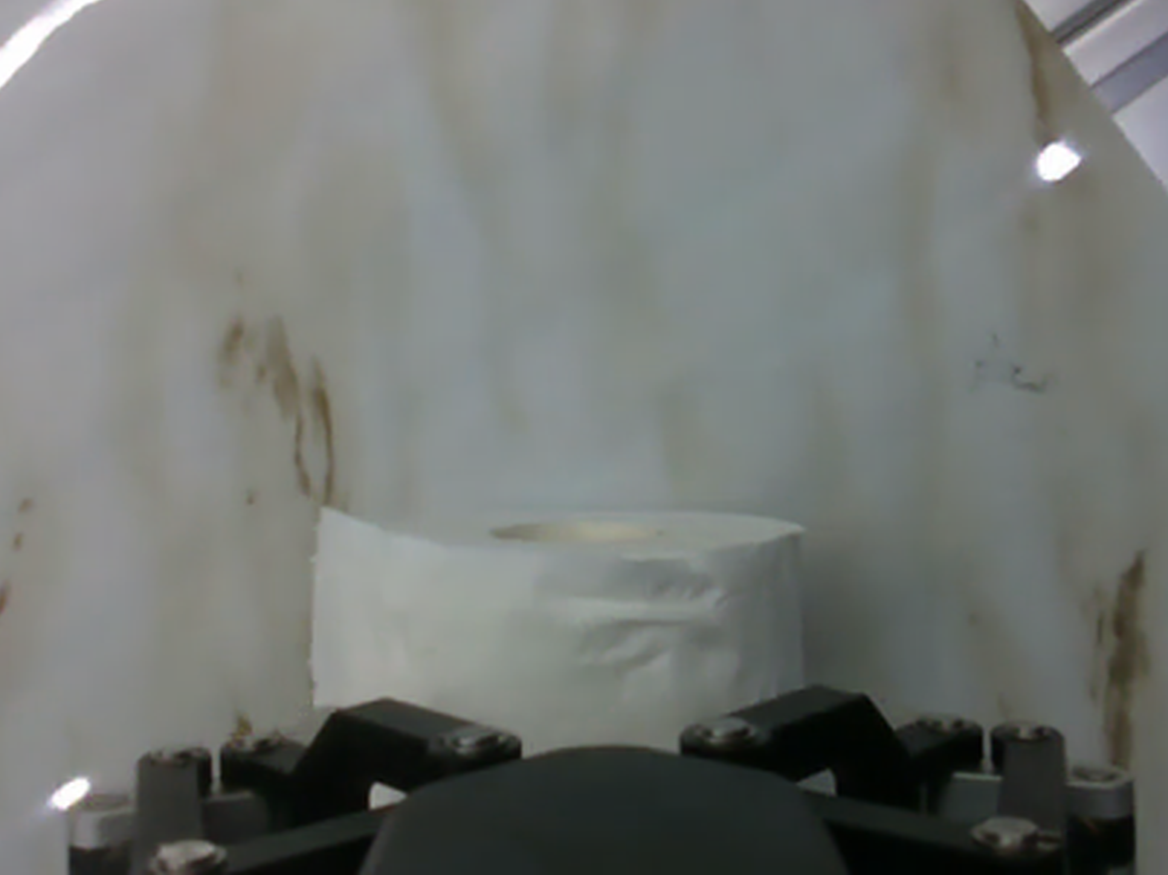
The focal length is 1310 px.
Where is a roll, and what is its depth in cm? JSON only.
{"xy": [586, 627], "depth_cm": 24.9}
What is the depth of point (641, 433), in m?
0.353
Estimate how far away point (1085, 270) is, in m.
0.350
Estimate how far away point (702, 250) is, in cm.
35.4
